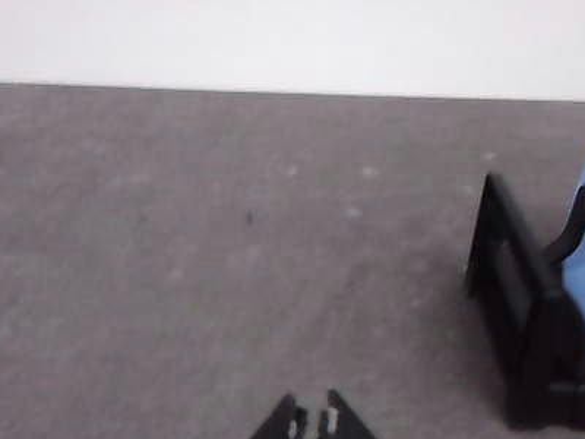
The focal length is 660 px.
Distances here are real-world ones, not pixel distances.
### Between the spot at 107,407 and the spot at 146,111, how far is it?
~409 millimeters

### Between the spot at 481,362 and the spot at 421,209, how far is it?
~173 millimeters

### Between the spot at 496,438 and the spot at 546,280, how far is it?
~82 millimeters

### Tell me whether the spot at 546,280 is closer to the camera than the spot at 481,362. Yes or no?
yes

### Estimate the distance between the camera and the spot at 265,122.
~655 millimeters

